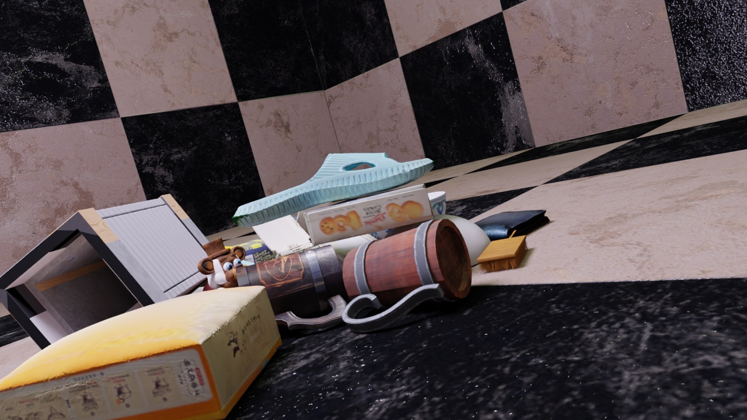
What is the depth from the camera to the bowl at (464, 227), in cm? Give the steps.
Edges: (388, 232), (477, 263)
Actual size across the line of sight ≈ 12.3 cm
Size in the image = √((477 − 388)² + (263 − 232)²) = 94 px
Focal length ≈ 540 px
Depth = focal length × actual size / size in the image = 540 × 12.3 / 94 = 70.7 cm
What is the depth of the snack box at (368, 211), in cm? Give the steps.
Edges: (307, 229), (429, 201)
Actual size across the line of sight ≈ 15.6 cm
Size in the image = √((429 − 307)² + (229 − 201)²) = 125 px
Depth = focal length × actual size / size in the image = 540 × 15.6 / 125 = 67.4 cm
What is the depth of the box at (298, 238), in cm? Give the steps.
Edges: (252, 227), (375, 239)
Actual size across the line of sight ≈ 17.7 cm
Size in the image = √((375 − 252)² + (239 − 227)²) = 124 px
Depth = focal length × actual size / size in the image = 540 × 17.7 / 124 = 77.1 cm
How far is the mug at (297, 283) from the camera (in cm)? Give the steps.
Edges: (236, 284), (344, 284)
Actual size across the line of sight ≈ 11.7 cm
Size in the image = 344 − 236 = 108 px
Depth = focal length × actual size / size in the image = 540 × 11.7 / 108 = 58.5 cm
